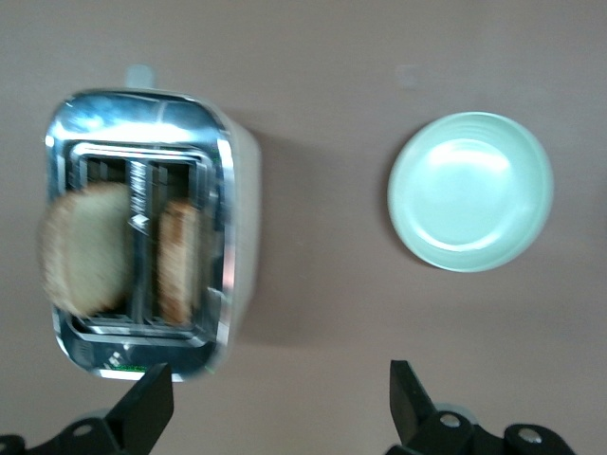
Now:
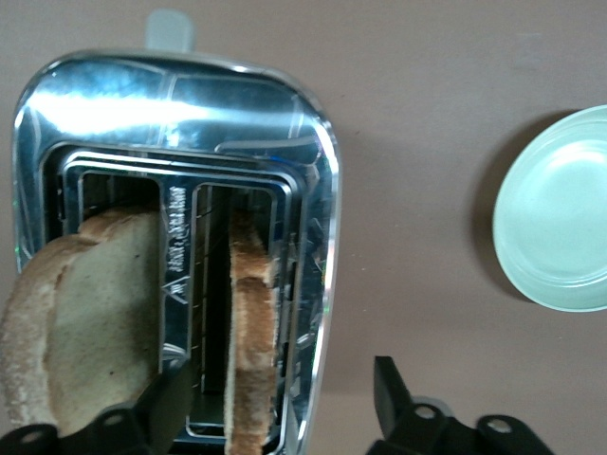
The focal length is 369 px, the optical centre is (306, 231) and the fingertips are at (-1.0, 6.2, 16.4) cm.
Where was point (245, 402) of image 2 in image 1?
[170, 273]
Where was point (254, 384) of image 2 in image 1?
[172, 263]
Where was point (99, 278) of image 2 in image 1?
[92, 214]
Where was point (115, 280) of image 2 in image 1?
[101, 218]
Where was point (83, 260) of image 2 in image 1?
[84, 202]
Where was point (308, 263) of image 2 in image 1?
[218, 209]
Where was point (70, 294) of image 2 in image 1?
[76, 217]
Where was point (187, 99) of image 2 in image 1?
[143, 113]
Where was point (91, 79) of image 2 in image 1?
[89, 104]
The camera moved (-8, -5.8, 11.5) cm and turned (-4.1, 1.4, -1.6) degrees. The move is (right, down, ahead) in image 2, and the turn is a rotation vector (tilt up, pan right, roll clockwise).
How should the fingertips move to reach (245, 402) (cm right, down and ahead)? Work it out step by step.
Match in image 1: (170, 273)
Lens distortion: small
Without the rotation = (170, 273) rotated by (4.1, -1.4, 1.6) degrees = (160, 243)
Parallax in y = 243 − 402 = -159 px
Pixels from centre = 243 − 231 = 12 px
Depth = (focal length × move down − pixels from centre × move ahead) ÷ parallax = (369 × (-5.8) − 12 × 11.5) ÷ (-159) = (-2140.2 − 138) ÷ (-159) = -2278.2 ÷ (-159) = 14.3 cm
Right of the camera = (x − centre x) × depth ÷ focal length = (245 − 306) × 14.3 ÷ 369 = -2.4 cm
Down from the camera = (y − centre y) × depth ÷ focal length = (402 − 231) × 14.3 ÷ 369 = 6.6 cm
Offset = (right, down, depth) − fingertips = (-2.4, 6.6, 14.3) − (-1.0, 6.2, 16.4) = (-1.4, 0.4, -2.1) cm
Between the fingers? yes
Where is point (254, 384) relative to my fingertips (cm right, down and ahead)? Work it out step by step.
Match in image 1: (172, 263)
Lens distortion: small
Without the rotation = (172, 263) rotated by (4.1, -1.4, 1.6) degrees = (162, 233)
Parallax in y = 233 − 384 = -151 px
Pixels from centre = 233 − 231 = 2 px
Depth = (focal length × move down − pixels from centre × move ahead) ÷ parallax = (369 × (-5.8) − 2 × 11.5) ÷ (-151) = (-2140.2 − 23) ÷ (-151) = -2163.2 ÷ (-151) = 14.3 cm
Right of the camera = (x − centre x) × depth ÷ focal length = (254 − 306) × 14.3 ÷ 369 = -2.0 cm
Down from the camera = (y − centre y) × depth ÷ focal length = (384 − 231) × 14.3 ÷ 369 = 5.9 cm
Offset = (right, down, depth) − fingertips = (-2.0, 5.9, 14.3) − (-1.0, 6.2, 16.4) = (-1.0, -0.3, -2.1) cm
Between the fingers? yes
